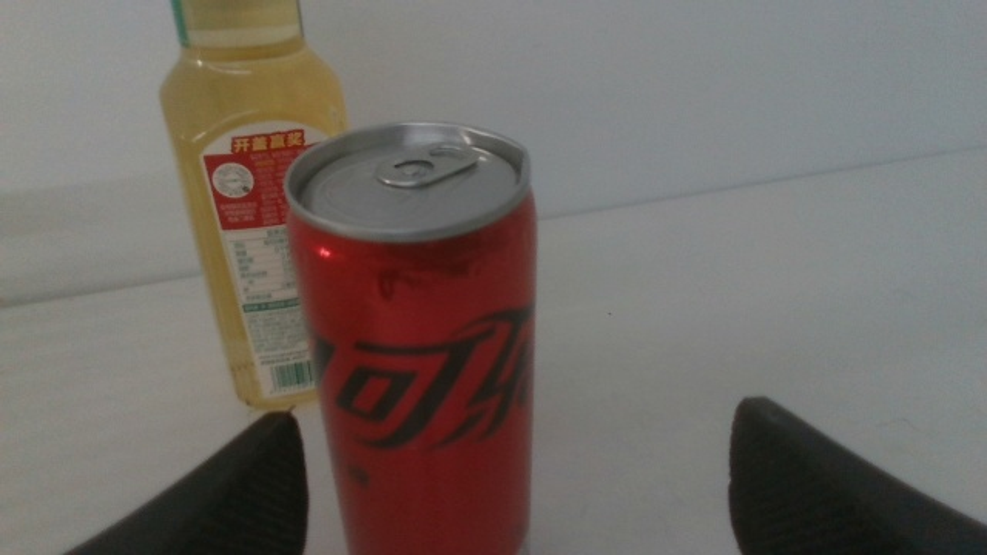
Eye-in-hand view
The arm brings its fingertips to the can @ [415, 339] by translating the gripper 0.8 inches left, 0.2 inches up and 1.4 inches forward.
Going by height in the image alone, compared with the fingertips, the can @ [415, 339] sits higher.
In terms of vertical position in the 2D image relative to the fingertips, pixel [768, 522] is further down.
